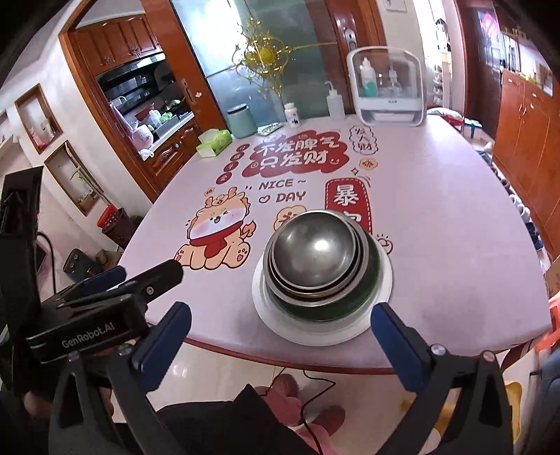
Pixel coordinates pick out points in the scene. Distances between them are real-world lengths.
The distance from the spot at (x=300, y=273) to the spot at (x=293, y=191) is 29.5 centimeters.
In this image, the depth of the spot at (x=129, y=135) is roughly 111.3 centimeters.
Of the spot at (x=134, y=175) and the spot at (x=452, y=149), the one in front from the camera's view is the spot at (x=452, y=149).
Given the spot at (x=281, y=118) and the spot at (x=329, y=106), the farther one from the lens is the spot at (x=281, y=118).
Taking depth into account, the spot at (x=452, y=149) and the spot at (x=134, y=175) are 181.0 centimeters apart.
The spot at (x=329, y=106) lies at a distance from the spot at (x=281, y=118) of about 25.5 centimeters.
